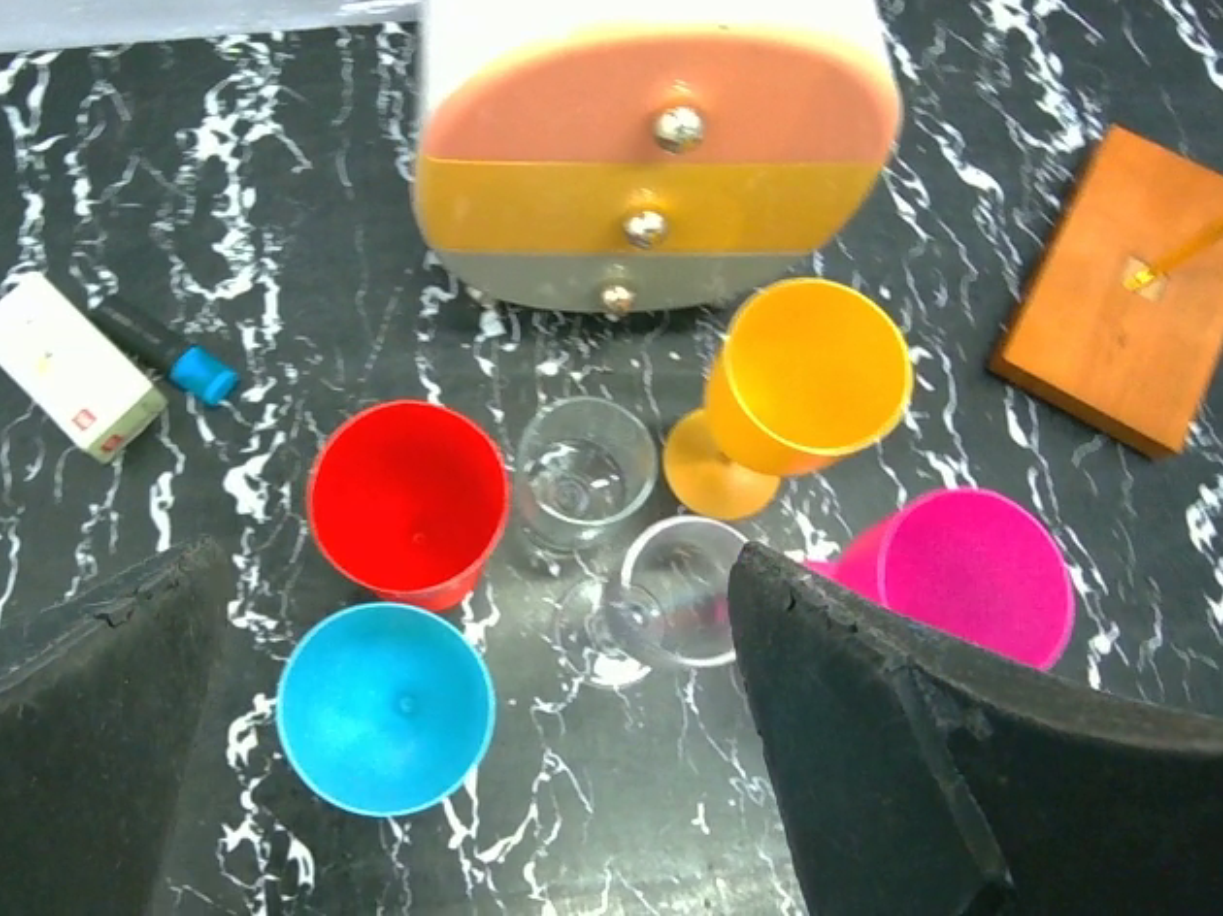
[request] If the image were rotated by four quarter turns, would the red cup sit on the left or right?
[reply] Left
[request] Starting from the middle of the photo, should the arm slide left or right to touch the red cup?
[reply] Left
